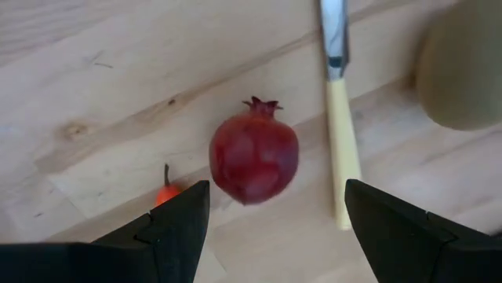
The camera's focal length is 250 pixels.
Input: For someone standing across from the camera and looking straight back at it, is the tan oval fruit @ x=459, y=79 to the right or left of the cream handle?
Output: left
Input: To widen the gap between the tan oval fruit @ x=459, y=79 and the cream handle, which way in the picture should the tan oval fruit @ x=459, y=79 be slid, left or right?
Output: right
